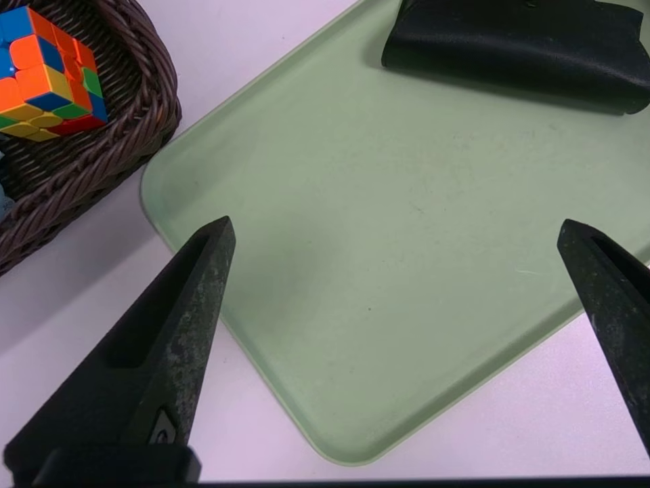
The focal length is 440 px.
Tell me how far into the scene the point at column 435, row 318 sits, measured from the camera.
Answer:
12.1 in
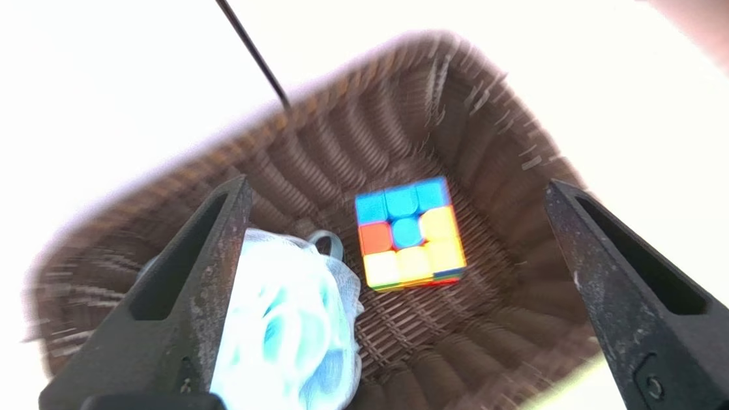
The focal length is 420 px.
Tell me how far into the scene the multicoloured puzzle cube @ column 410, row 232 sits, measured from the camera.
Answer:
9.7 in
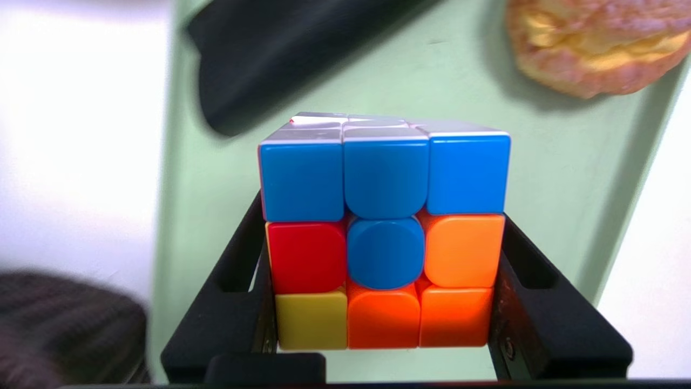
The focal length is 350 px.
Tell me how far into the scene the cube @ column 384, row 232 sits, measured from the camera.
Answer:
3.4 in
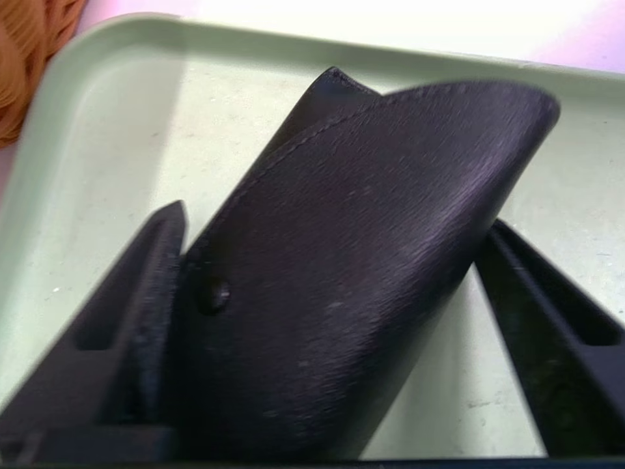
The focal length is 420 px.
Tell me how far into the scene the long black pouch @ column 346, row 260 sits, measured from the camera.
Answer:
3.8 in
